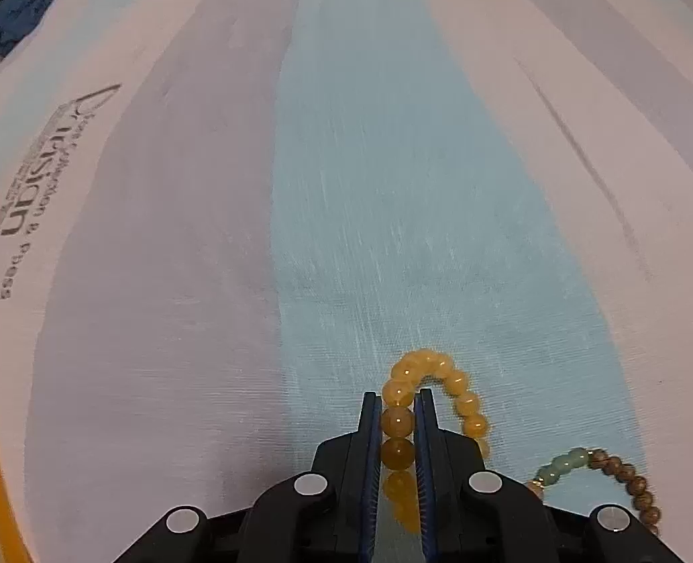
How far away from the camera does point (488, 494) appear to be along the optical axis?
0.222 feet

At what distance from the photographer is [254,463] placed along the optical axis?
0.488 ft

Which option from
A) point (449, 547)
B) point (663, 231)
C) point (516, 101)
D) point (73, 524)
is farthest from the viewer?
point (516, 101)

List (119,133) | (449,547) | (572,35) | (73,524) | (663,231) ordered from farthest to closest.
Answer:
(572,35) → (119,133) → (663,231) → (73,524) → (449,547)

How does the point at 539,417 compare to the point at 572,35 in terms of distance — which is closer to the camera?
the point at 539,417

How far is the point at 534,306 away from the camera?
0.571ft

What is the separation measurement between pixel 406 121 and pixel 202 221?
0.142 meters

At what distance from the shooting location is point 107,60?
0.395 m

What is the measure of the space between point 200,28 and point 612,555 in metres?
0.535

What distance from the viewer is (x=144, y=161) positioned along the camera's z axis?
26.1 centimetres

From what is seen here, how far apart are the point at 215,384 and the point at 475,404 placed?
109mm

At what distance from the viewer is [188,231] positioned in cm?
21.8

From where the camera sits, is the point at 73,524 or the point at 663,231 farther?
the point at 663,231

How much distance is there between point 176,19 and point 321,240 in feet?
1.487

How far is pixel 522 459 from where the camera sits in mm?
140

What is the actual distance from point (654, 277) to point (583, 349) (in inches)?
2.68

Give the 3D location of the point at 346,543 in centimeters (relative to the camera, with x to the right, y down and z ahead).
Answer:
(-0.1, 4.6, 6.3)

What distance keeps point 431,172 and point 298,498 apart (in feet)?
0.635

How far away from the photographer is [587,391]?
0.151 meters

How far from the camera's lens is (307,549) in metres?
0.062

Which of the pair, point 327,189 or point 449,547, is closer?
point 449,547

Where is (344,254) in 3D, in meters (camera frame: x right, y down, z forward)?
(-0.001, -0.013, 0.199)

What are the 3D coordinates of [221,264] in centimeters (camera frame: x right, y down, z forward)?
(-6.4, -0.9, 20.3)
